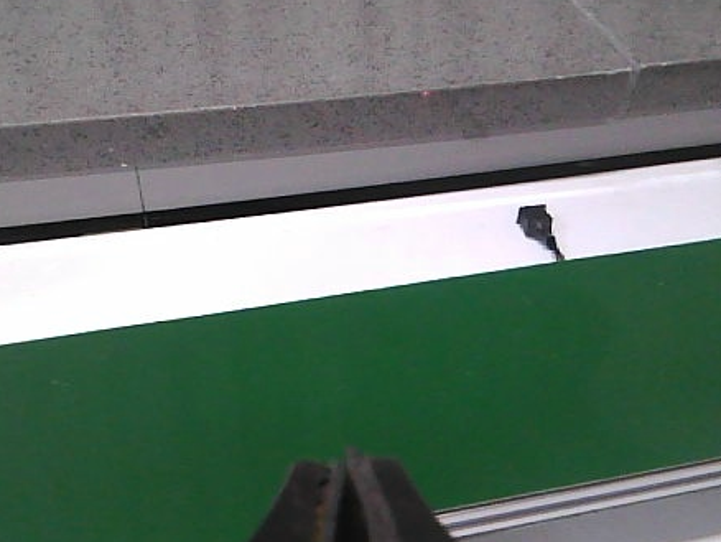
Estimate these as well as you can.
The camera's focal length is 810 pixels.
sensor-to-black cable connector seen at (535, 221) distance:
61.4cm.
